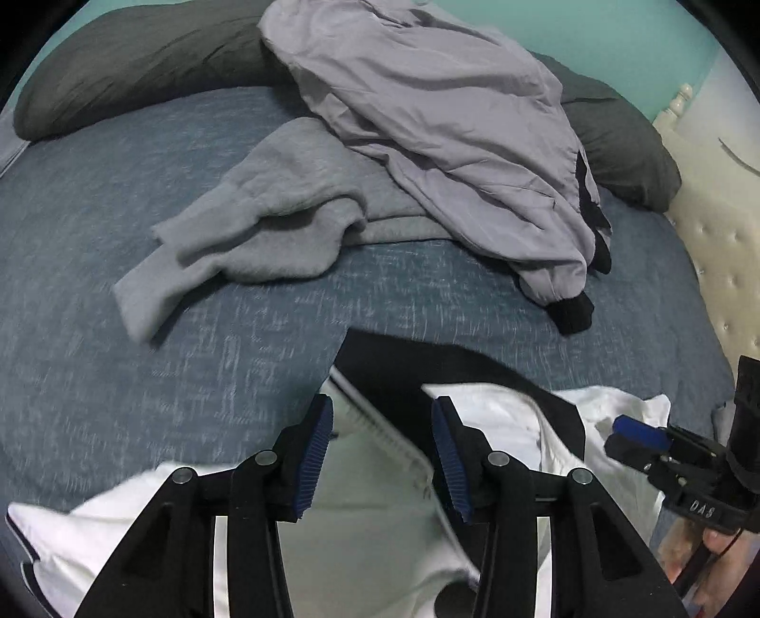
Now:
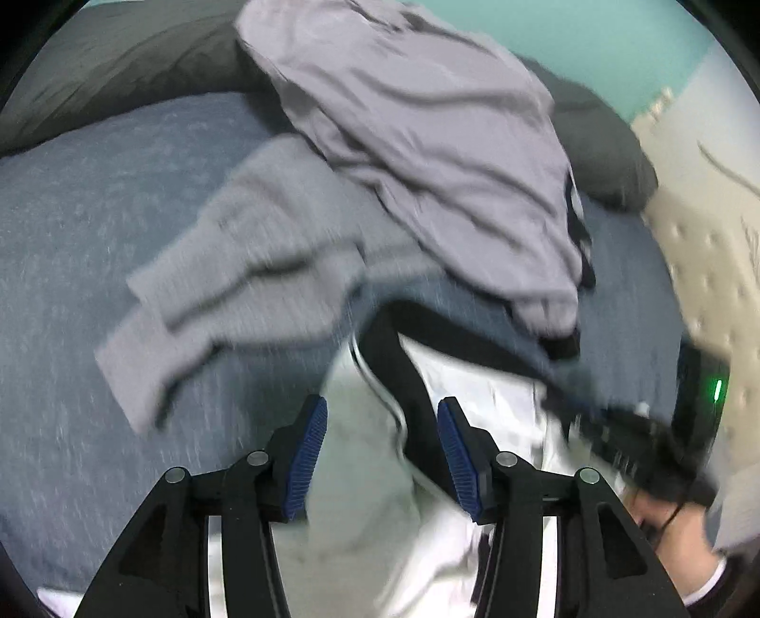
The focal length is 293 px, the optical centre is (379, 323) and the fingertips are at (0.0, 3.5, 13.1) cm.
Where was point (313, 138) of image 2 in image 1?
[327, 118]
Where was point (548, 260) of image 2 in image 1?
[556, 229]
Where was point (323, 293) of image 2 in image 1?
[322, 237]
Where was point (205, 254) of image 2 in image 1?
[222, 205]
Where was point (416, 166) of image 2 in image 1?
[421, 140]
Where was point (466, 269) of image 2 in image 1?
[470, 234]
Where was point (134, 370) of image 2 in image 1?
[143, 298]
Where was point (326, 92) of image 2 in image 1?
[336, 78]
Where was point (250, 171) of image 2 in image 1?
[267, 143]
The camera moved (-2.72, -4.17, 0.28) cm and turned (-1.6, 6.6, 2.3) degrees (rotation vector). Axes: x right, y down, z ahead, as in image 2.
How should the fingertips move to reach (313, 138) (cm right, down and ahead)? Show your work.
Match in image 1: (327, 118)
Lens distortion: too large to triangulate
Estimated depth ≈ 22.3 cm
Right of the camera ≈ -6.1 cm
Down from the camera ≈ -16.8 cm
Offset = (right, down, depth) − fingertips = (-6.1, -16.8, 22.3) − (0.0, 3.5, 13.1) = (-6.1, -20.3, 9.2) cm
Would the fingertips close on that exact spot? no
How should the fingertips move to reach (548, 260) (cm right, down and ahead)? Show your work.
Match in image 1: (556, 229)
Lens distortion: too large to triangulate
Estimated depth ≈ 26.5 cm
Right of the camera ≈ 17.6 cm
Down from the camera ≈ -6.6 cm
Offset = (right, down, depth) − fingertips = (17.6, -6.6, 26.5) − (0.0, 3.5, 13.1) = (17.6, -10.1, 13.4) cm
Would the fingertips close on that exact spot? no
